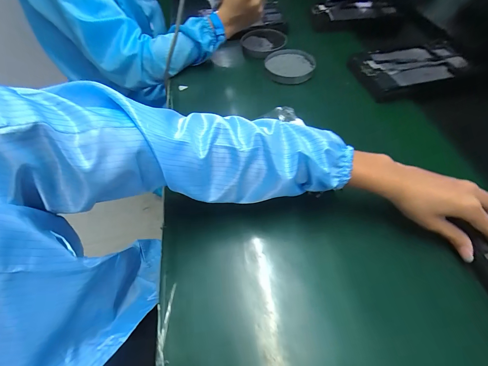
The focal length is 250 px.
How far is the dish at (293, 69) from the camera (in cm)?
59.7
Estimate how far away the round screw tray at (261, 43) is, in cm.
65.4
